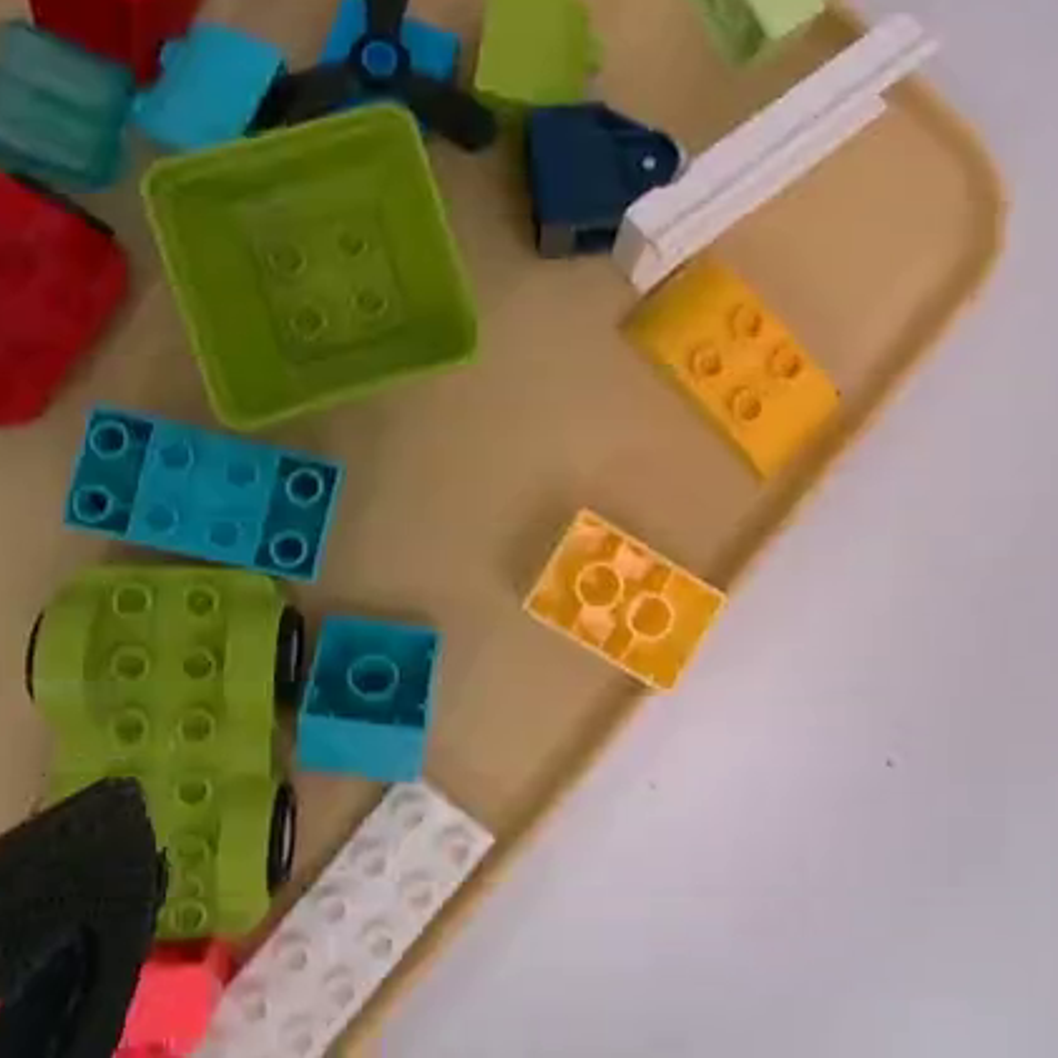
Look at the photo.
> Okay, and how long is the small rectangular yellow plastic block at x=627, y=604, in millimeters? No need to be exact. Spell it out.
Forty-seven millimetres
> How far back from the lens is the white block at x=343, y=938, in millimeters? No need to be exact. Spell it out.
Two hundred sixty-five millimetres
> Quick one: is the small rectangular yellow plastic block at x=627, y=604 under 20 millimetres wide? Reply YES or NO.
NO
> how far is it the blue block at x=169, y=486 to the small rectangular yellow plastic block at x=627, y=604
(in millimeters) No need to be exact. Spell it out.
One hundred twenty-one millimetres
